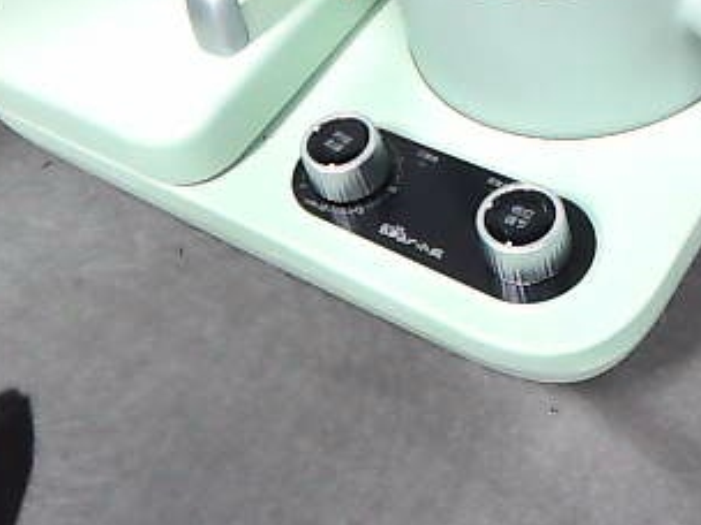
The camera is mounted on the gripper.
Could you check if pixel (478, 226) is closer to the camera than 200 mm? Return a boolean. False
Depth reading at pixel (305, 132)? Around 424 mm.
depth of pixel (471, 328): Around 379 mm.
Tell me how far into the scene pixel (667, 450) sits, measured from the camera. Around 390 mm.
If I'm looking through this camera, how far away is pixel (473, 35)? Around 382 mm.
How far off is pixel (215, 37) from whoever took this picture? Around 436 mm.
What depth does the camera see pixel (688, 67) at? Around 385 mm.
